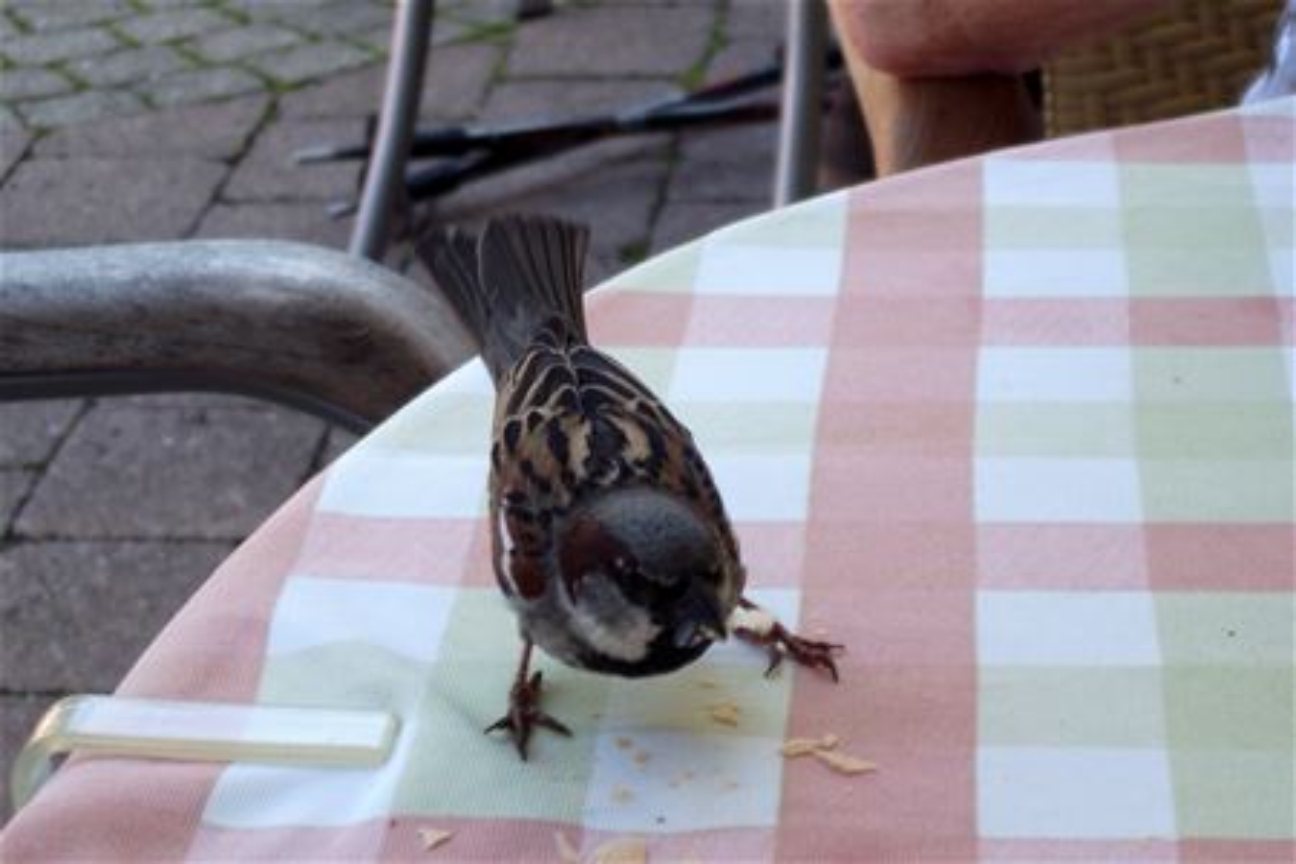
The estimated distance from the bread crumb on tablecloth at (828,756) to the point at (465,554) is 11.2 centimeters.
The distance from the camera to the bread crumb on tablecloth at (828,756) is 66.7 centimeters.
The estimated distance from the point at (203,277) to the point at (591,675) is 19.7 centimeters.
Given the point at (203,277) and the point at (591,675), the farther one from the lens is the point at (203,277).
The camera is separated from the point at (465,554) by 73.5 centimeters.
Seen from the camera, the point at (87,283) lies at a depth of 83.6 centimeters.
